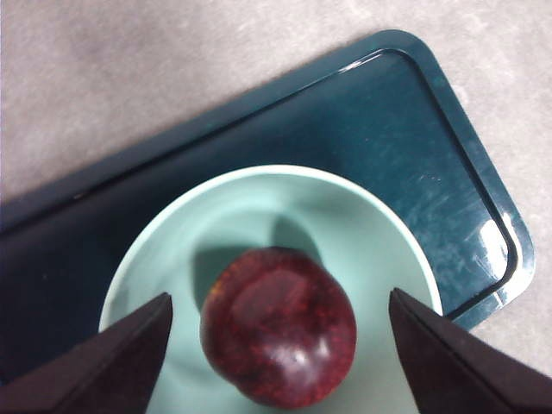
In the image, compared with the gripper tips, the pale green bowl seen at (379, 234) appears higher.
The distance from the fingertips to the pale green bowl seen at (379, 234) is 5.9 centimeters.
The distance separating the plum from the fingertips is 1.8 centimeters.
